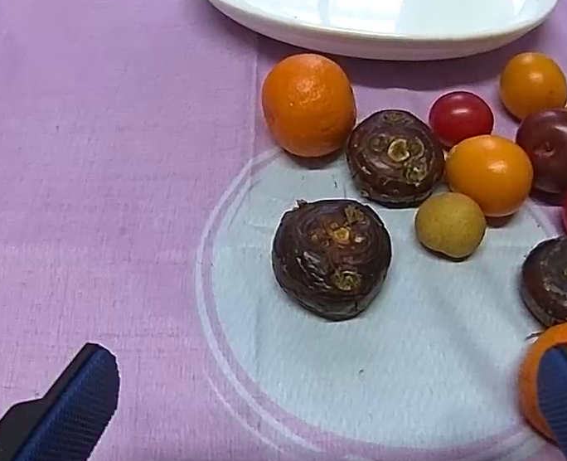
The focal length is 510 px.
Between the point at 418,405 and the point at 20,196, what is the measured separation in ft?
0.657

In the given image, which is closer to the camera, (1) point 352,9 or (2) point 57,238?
(2) point 57,238

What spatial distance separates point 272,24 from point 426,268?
14.2 cm

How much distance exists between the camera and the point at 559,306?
164 millimetres

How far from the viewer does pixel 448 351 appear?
175mm

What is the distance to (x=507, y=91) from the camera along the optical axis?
0.234 m

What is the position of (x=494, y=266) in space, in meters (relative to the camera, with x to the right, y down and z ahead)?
(0.086, 0.015, 0.195)

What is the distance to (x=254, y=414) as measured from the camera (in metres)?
0.165

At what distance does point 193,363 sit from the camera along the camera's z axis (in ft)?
0.582

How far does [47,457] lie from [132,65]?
0.249m

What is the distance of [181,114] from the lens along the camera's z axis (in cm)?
25.3

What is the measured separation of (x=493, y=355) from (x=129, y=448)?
13.4 cm

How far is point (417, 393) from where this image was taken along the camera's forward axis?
0.545 ft

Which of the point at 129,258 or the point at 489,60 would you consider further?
the point at 489,60

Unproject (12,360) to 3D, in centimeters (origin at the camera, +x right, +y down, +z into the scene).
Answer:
(-10.8, 5.2, 17.8)

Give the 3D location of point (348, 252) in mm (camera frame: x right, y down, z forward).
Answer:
(23, 8, 176)

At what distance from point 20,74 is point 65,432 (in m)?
0.270

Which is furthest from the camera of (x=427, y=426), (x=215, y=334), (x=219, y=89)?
(x=219, y=89)

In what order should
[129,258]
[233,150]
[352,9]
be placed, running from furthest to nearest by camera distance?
1. [352,9]
2. [233,150]
3. [129,258]

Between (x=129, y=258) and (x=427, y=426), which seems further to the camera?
(x=129, y=258)

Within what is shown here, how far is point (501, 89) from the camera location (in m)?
0.238

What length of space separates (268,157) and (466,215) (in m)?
0.095

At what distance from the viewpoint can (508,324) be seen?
179 millimetres
